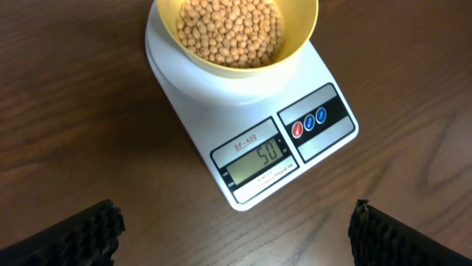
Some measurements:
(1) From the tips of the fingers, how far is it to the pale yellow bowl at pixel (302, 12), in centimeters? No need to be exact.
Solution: 17 centimeters.
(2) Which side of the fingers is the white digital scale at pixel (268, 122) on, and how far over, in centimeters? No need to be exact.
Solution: Right 3 centimeters.
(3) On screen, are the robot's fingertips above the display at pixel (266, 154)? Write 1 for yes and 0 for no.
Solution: 0.
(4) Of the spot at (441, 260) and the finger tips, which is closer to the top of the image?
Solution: The finger tips.
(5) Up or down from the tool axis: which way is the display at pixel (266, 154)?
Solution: Down.
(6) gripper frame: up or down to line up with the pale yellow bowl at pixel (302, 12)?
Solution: Up.
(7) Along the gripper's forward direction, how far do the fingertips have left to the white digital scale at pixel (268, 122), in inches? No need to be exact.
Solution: 5 inches.
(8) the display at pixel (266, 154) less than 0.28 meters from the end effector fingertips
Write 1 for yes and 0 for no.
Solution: 1
